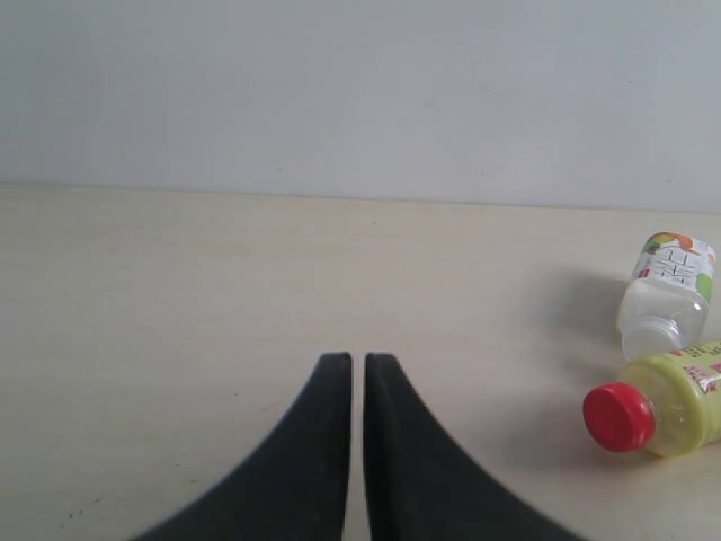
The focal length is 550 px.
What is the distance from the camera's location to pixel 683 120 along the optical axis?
67.2cm

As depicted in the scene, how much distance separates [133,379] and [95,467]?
74mm

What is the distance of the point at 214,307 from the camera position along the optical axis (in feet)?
1.546

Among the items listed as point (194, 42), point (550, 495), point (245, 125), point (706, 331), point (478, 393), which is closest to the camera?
point (550, 495)

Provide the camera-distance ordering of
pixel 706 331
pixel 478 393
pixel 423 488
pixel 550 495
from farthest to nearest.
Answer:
pixel 706 331
pixel 478 393
pixel 550 495
pixel 423 488

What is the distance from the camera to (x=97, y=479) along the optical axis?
1.044 feet

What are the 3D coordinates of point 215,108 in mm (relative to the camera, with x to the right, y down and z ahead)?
(-160, -153, 624)

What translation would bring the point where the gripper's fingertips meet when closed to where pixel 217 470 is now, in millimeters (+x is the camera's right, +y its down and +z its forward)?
(-84, 100, 209)

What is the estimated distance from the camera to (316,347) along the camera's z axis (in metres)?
0.434

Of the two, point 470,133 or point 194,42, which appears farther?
point 470,133

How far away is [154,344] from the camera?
1.389 ft

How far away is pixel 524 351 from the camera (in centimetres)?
45.0

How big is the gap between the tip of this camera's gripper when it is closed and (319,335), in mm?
332

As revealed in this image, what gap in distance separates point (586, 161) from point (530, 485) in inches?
18.41

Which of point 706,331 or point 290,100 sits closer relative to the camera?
point 706,331

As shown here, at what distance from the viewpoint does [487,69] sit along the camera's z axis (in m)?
0.623

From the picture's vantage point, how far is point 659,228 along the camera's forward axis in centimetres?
68.6

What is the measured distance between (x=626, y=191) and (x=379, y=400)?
0.716 metres

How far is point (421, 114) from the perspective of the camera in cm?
64.4

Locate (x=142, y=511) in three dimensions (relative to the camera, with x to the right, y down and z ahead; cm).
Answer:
(-11.7, 14.3, 30.3)

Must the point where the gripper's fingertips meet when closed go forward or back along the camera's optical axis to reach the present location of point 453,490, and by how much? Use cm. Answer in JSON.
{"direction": "back", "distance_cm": 5.1}

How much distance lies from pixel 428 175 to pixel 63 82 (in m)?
0.420

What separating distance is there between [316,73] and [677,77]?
1.362ft

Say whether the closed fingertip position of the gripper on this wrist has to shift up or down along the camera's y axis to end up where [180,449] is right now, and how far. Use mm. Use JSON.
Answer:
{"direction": "down", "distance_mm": 92}

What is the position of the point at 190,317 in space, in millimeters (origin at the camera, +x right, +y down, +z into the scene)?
(-137, 59, 456)

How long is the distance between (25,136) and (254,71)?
0.880ft

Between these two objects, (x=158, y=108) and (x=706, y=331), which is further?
(x=158, y=108)
